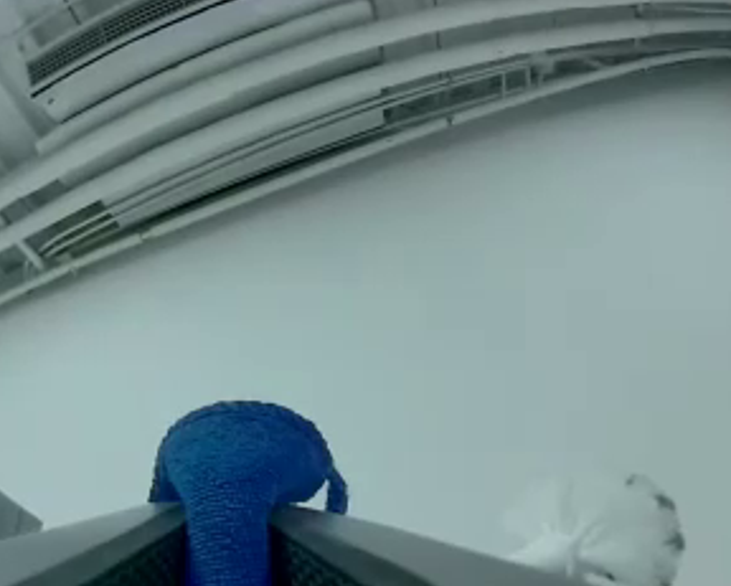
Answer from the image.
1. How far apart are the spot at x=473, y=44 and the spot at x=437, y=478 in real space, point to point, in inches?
60.3 in.
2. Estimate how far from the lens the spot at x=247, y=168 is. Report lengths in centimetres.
153.0 cm.
